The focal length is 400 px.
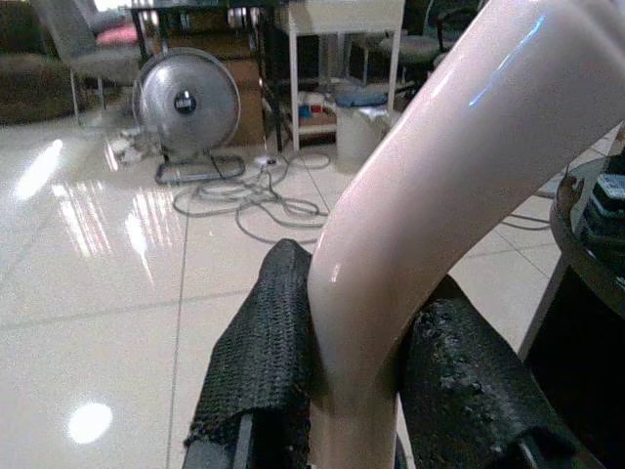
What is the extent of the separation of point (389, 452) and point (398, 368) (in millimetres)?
31

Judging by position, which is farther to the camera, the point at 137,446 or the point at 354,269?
the point at 137,446

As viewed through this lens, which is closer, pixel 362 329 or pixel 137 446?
pixel 362 329

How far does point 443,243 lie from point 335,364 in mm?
30

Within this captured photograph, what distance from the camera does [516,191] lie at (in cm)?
6.3

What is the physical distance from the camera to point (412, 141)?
2.50 inches

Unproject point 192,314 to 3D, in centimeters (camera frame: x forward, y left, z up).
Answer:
(100.7, 30.6, -21.2)

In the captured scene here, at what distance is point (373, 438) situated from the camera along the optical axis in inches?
3.28

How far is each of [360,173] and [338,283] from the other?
20 mm

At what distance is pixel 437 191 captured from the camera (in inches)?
2.41

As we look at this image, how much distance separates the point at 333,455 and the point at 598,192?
752 mm

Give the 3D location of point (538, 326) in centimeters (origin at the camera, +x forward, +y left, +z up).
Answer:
(77.0, -44.4, -18.8)

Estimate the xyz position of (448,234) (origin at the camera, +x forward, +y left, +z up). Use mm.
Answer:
(64, -22, -1)

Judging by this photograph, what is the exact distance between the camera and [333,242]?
0.070m

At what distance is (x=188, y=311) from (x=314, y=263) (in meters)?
1.015

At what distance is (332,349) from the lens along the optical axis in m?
0.072

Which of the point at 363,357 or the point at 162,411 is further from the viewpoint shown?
the point at 162,411

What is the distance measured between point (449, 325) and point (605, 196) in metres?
0.730

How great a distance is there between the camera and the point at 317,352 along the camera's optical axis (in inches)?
2.90

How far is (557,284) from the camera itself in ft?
2.379

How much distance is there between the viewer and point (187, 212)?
4.738 feet
